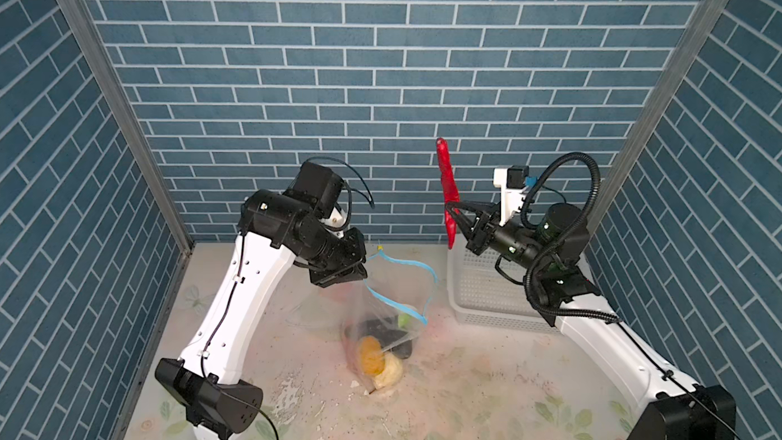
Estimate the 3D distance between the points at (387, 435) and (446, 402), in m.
0.154
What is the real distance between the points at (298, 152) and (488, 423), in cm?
77.9
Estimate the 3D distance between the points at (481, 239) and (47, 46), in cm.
83.9
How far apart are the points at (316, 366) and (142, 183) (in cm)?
64.1
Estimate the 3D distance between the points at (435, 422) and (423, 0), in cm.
84.5
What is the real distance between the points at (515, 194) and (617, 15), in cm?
48.2
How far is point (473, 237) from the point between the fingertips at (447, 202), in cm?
8.4
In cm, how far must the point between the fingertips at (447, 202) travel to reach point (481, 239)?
10.6
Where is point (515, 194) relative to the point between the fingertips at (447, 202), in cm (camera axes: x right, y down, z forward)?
9.1, 0.2, -8.2
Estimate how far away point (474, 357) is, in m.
1.001
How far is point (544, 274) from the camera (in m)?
0.630
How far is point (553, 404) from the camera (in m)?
0.924
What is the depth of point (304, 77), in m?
0.890
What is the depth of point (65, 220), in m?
0.763
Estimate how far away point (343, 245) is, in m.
0.650
